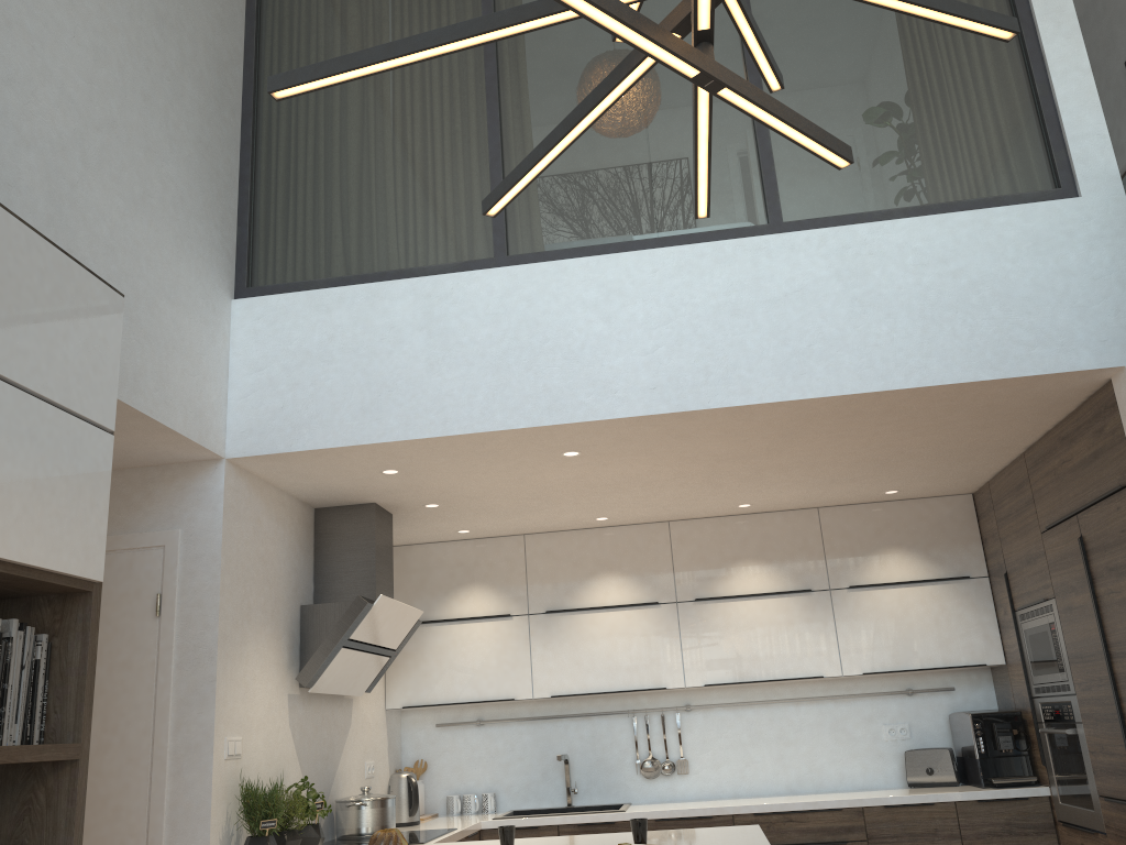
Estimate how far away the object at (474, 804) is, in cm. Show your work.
Edge pixels: (446, 806), (496, 803)
Physical size ≈ 28.8 cm
Size in the image = √((496 - 446)² + (806 - 803)²) = 50 px
Focal length ≈ 980 px
Distance = focal length × physical size / size in the image = 980 × 28.8 / 50 = 564.5 cm
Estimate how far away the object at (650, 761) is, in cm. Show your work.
Edge pixels: (662, 712), (662, 774)
Physical size ≈ 36.1 cm
Size in the image = 774 - 712 = 62 px
Distance = focal length × physical size / size in the image = 980 × 36.1 / 62 = 570.6 cm
